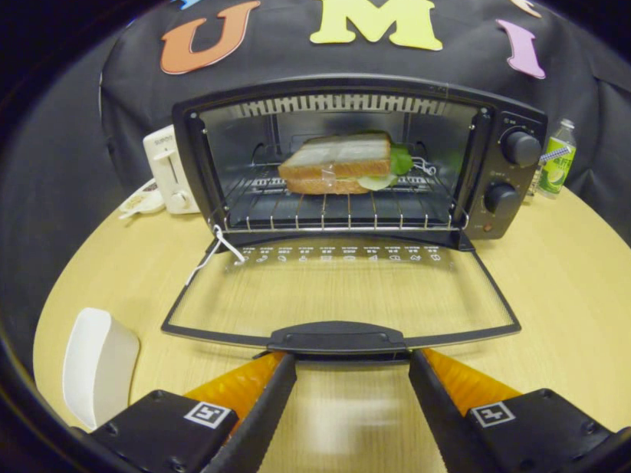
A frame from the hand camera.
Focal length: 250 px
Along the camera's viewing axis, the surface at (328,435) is 11cm out.
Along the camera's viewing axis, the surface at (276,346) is 14cm out.
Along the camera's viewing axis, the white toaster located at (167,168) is 30cm out.
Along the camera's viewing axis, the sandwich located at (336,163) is 21cm out.
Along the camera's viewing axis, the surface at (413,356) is 12cm out.
